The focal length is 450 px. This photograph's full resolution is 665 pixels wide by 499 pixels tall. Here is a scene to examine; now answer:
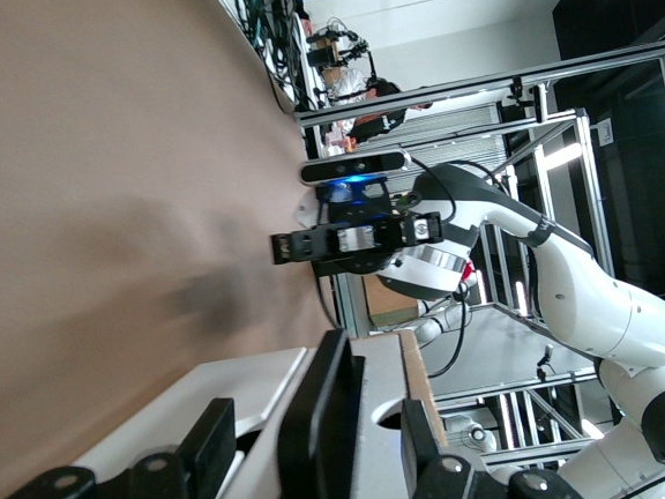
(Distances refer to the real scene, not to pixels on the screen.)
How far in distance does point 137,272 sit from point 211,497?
27.0 cm

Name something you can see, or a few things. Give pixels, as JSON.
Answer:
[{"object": "handle", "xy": [326, 431]}]

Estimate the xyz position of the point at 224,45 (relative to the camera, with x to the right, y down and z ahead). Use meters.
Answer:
(-0.178, -0.337, 0.742)

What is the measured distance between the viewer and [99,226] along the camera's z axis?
330 mm

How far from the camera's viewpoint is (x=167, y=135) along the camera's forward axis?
0.470 meters

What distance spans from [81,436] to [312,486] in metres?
0.196

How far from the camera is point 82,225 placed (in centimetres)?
31.0

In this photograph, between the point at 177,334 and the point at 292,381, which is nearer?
the point at 292,381

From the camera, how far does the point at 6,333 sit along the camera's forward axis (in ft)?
0.775

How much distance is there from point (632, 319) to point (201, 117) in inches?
24.17

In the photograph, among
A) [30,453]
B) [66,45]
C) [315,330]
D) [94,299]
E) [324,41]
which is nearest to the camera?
[30,453]

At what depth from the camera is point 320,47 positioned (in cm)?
226.8

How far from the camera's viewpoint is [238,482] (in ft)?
0.636

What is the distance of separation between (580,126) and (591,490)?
73.50 inches

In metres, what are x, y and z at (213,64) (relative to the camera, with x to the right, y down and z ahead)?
(-0.177, -0.275, 0.667)

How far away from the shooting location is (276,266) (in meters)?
0.813

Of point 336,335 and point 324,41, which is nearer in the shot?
point 336,335

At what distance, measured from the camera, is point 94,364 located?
11.67 inches
